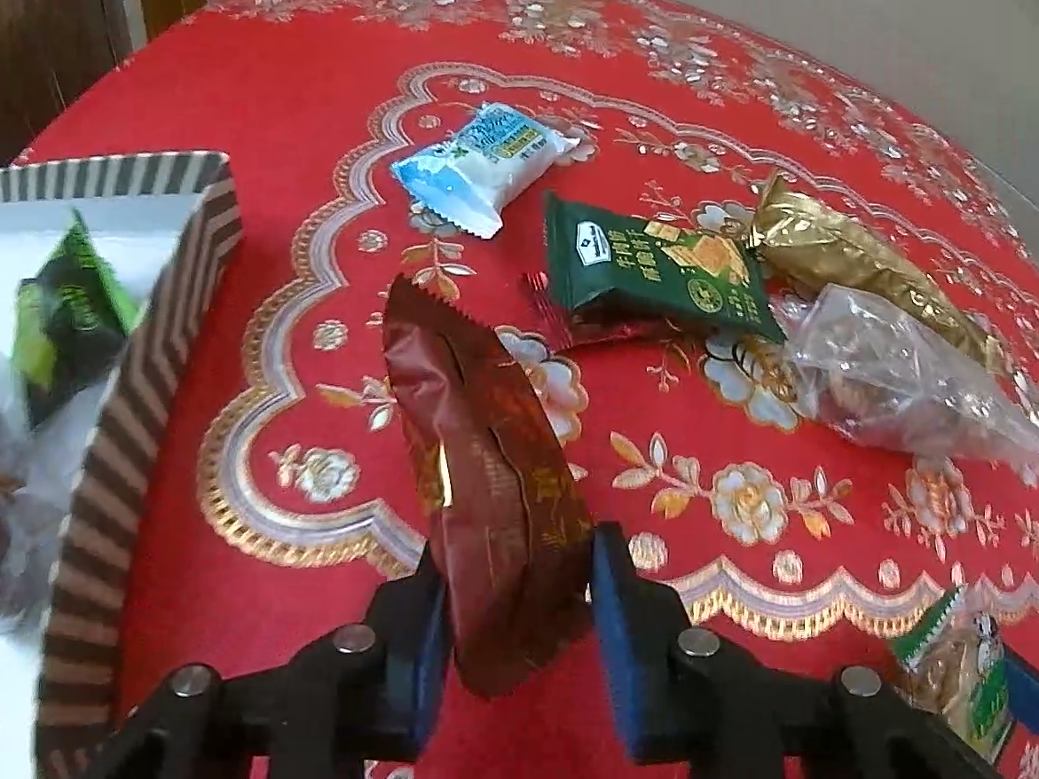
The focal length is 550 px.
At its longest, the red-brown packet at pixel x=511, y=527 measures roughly 3.1 in.
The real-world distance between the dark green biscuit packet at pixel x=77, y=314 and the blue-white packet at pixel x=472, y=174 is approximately 5.6 in.
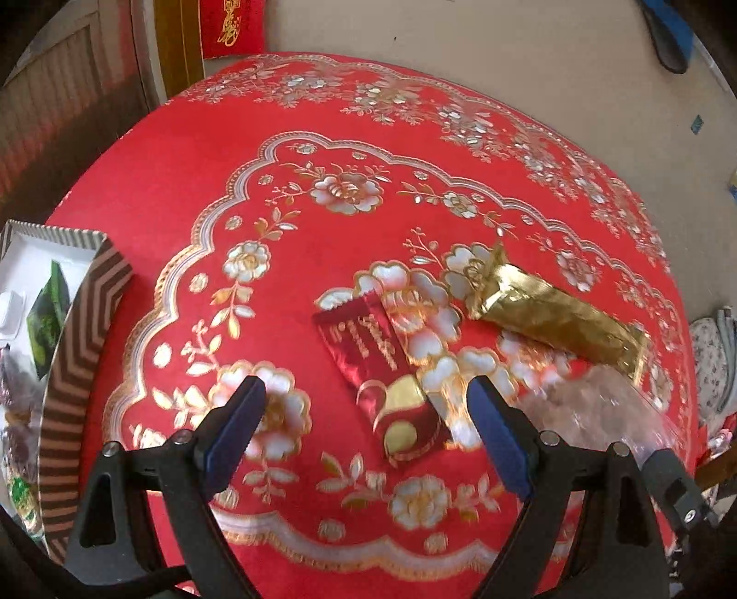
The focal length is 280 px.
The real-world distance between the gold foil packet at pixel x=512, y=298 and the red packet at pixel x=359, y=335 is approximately 3.2 in.
